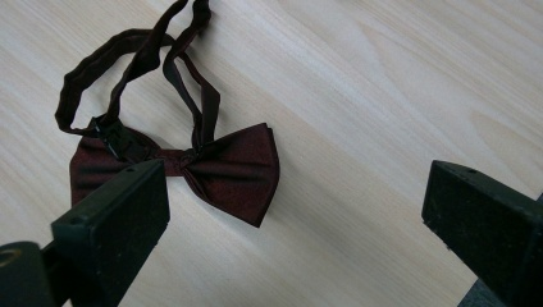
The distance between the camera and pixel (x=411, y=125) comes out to 166 millimeters.
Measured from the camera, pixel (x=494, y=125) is 164 millimeters away.
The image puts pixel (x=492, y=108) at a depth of 165 millimeters.
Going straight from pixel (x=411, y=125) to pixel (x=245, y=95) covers 102 millimeters.
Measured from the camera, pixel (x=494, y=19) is 168 millimeters away.
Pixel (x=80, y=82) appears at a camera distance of 164 millimeters.
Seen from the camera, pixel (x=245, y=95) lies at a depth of 171 millimeters.
